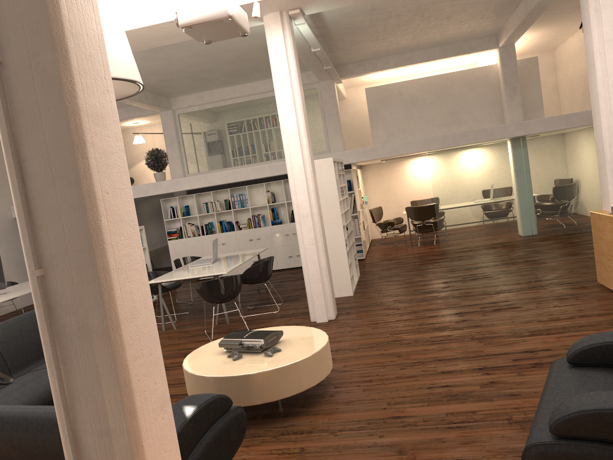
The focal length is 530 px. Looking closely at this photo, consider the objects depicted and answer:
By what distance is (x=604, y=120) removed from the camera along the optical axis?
25.5 feet

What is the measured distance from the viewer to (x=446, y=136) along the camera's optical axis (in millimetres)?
13372

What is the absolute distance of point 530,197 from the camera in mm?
13593

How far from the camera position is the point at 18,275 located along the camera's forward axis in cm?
1558

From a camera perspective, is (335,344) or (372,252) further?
(372,252)

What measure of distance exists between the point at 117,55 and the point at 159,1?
282cm

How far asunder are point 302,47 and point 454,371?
7.32 m

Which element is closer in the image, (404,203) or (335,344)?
(335,344)

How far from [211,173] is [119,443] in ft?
40.8

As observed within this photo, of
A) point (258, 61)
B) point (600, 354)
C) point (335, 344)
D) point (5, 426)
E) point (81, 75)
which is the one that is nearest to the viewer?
point (81, 75)

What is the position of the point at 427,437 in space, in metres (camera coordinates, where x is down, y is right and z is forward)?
(1.76, 1.02, 4.50)

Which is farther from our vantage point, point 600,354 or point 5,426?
point 600,354

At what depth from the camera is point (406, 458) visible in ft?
13.9

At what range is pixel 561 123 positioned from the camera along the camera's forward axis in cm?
1290

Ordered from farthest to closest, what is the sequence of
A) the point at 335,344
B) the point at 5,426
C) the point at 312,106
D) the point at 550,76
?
the point at 550,76 > the point at 312,106 > the point at 335,344 > the point at 5,426

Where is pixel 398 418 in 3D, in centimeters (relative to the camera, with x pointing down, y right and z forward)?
(175, 85, 491)

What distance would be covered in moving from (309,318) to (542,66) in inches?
516

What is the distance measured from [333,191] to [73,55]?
26.2 feet

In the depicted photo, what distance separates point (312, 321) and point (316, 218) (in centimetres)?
171

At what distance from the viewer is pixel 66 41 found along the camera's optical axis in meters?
2.30

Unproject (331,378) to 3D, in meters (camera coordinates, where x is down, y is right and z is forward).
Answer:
(1.73, 0.29, 6.19)

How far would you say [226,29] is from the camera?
18.2 feet

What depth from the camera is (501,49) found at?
45.2ft
